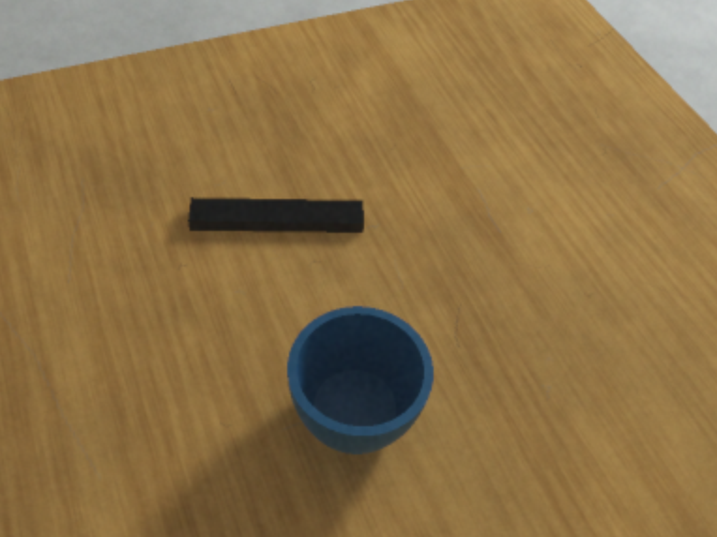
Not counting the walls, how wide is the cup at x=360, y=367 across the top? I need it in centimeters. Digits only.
4

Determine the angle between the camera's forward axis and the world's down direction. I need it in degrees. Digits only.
37

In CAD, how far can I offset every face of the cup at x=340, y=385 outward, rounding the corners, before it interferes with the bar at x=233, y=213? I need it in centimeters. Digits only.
6

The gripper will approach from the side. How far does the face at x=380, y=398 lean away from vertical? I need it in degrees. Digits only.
90

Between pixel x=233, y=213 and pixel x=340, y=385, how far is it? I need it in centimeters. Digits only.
9

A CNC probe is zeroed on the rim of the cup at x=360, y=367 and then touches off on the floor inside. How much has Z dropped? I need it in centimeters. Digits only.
3

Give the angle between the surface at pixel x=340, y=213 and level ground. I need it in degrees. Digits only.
2

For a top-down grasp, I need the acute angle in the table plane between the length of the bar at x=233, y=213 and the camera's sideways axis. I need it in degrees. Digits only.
2

